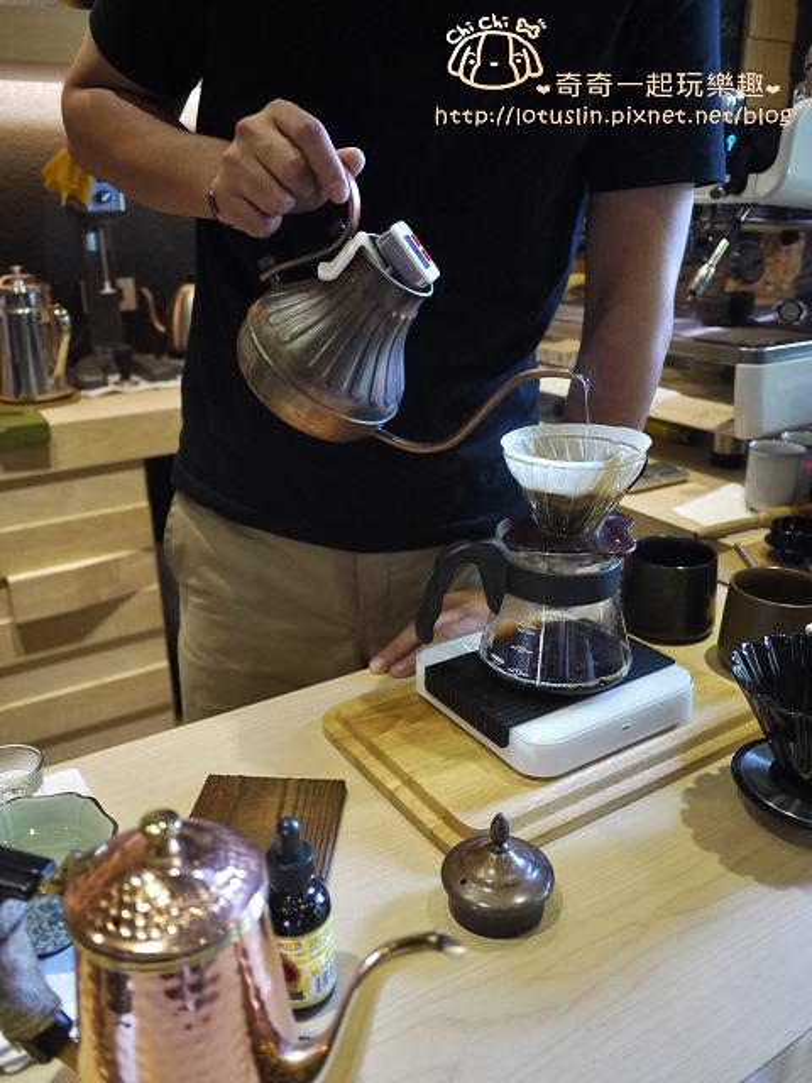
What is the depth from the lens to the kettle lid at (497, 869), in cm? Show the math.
Opposite edges: (457, 844), (538, 925)
Real span across the line of sight ≈ 6.3 cm
Span in the image = √((538 - 457)² + (925 - 844)²) = 115 px
Focal length ≈ 880 px
Depth = focal length · real span / span in the image = 880 · 6.3 / 115 = 48.2 cm
